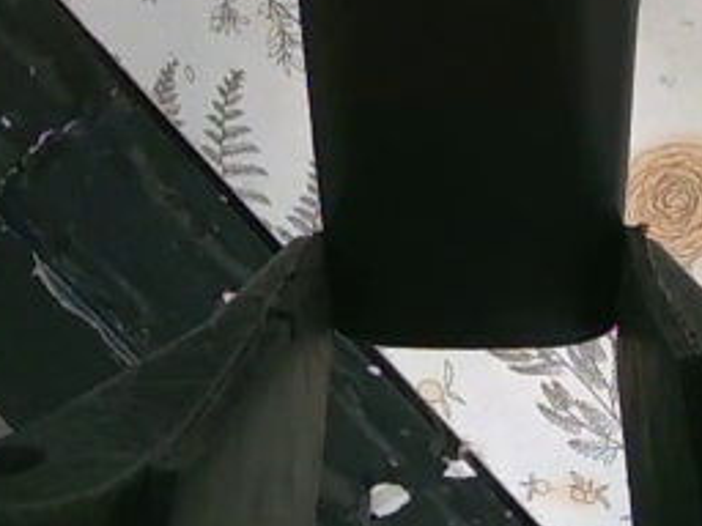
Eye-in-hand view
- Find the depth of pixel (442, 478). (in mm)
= 383
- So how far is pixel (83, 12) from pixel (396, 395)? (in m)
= 0.159
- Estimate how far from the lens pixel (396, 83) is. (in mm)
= 128
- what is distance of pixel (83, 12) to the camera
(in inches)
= 12.8
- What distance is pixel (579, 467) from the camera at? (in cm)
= 36.8
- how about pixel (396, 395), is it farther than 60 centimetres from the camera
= nope
